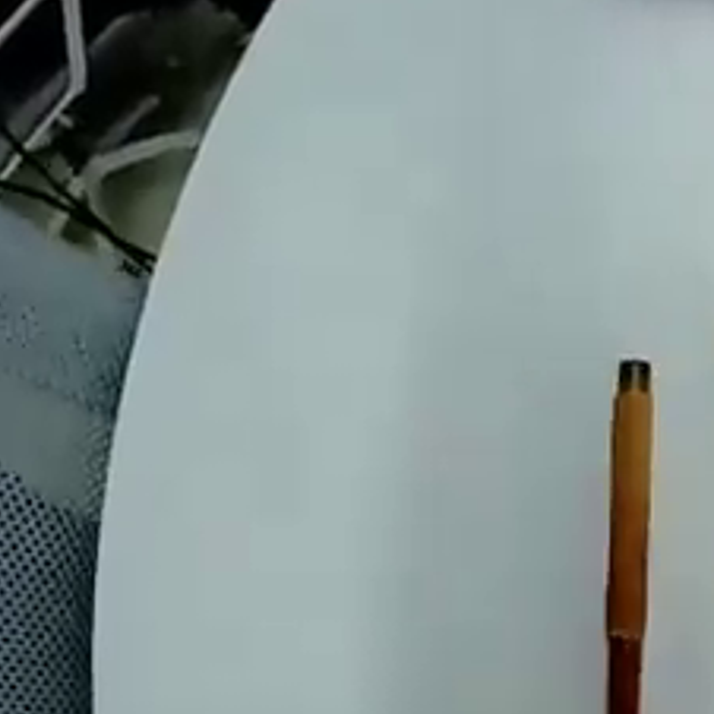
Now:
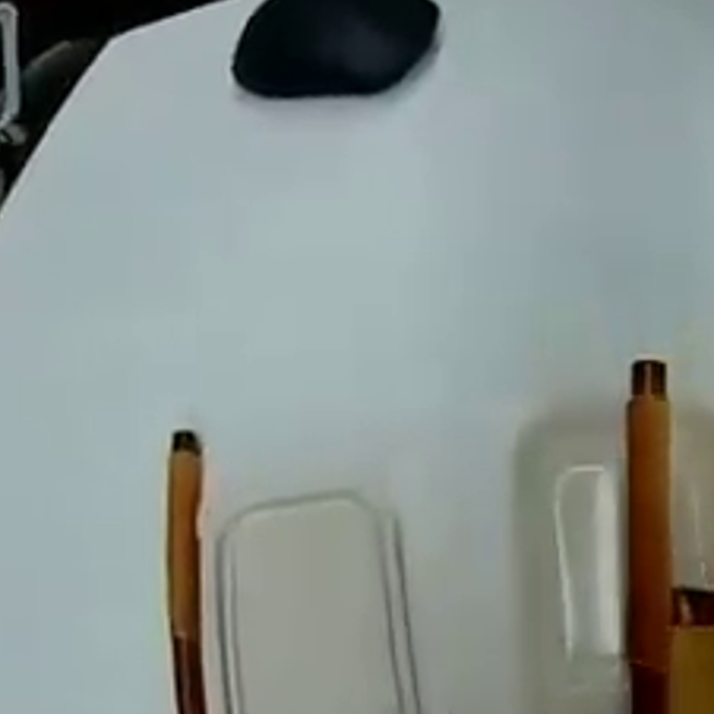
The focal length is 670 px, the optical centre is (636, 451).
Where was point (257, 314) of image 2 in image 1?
out of view
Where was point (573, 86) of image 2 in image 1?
out of view
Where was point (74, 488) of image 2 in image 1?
[533, 389]
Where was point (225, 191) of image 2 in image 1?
[635, 60]
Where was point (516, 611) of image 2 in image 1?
out of view
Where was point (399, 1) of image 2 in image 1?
out of view
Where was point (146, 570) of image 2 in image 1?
[711, 478]
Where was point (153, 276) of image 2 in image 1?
[573, 141]
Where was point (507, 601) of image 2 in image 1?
out of view
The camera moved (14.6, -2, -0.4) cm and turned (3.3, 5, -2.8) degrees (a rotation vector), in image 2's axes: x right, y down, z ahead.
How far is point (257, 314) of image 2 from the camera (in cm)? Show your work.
Same point in image 1: out of view, so can't triangulate
Depth ≈ 18.7 cm
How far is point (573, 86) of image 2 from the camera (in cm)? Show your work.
Same point in image 1: out of view, so can't triangulate
Depth ≈ 23.2 cm
